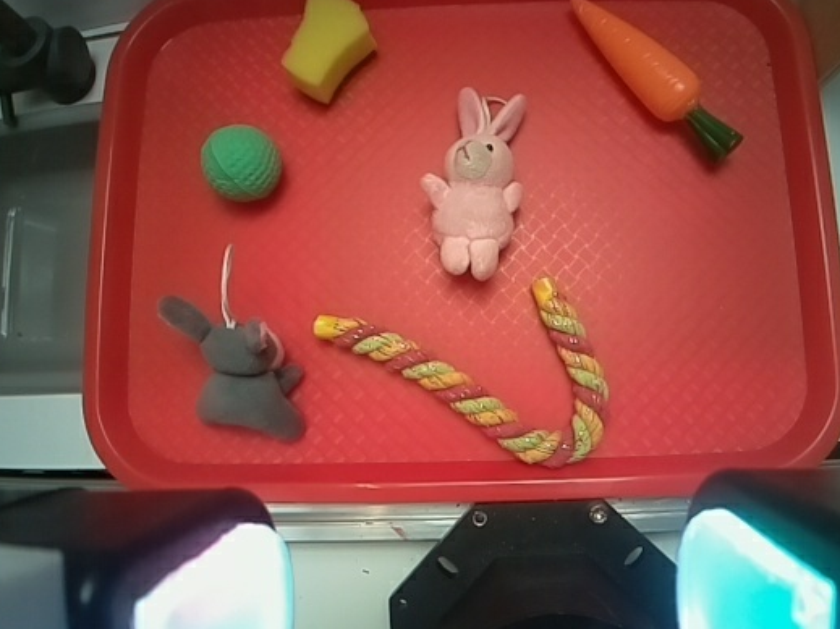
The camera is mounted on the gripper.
Prompt: Give the pixel coordinates of the yellow sponge.
Response: column 329, row 46

Prompt: Give a pixel on a red tray, and its distance along the optical axis in millimetres.
Response: column 738, row 256, 296mm

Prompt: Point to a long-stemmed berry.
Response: I can't find the long-stemmed berry in this picture.

Prompt: How wide is the green ball where the fingers would close on it (millimetres)?
Response: Just about 42mm.

